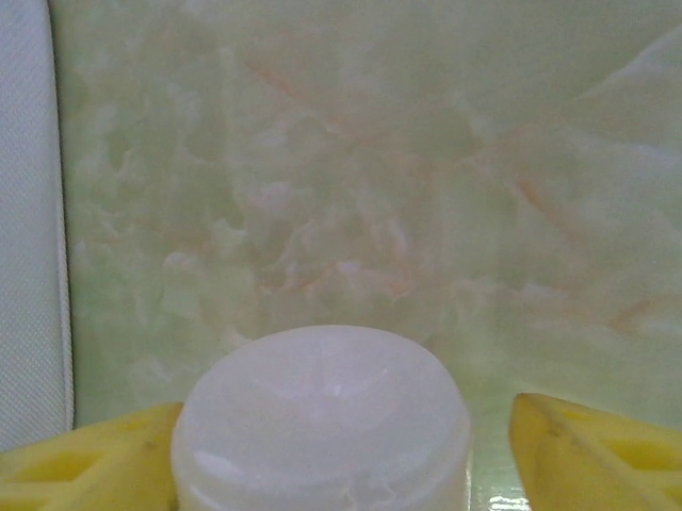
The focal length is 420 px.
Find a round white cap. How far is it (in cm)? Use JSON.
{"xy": [315, 417], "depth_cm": 7.1}
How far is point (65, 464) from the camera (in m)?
0.072
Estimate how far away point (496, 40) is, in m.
0.094
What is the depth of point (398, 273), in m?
0.111
